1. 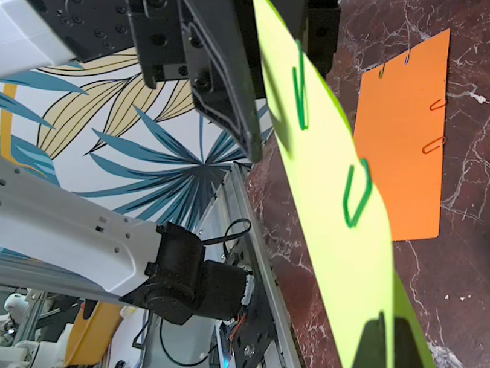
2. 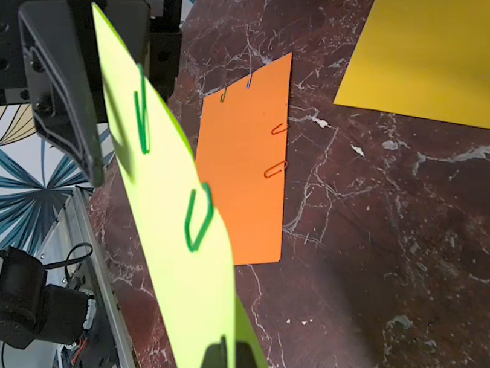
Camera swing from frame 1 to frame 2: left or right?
right
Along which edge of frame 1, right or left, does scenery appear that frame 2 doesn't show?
left
